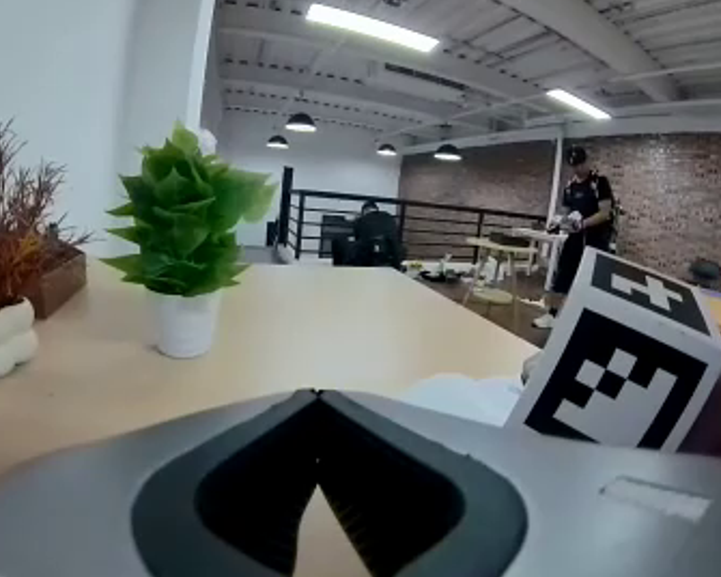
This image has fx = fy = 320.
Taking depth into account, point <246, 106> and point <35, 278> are 16.4 ft apart.
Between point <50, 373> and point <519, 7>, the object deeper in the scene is point <519, 7>.
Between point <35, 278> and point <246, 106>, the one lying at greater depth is point <246, 106>.
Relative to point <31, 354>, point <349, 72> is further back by 12.7 ft.
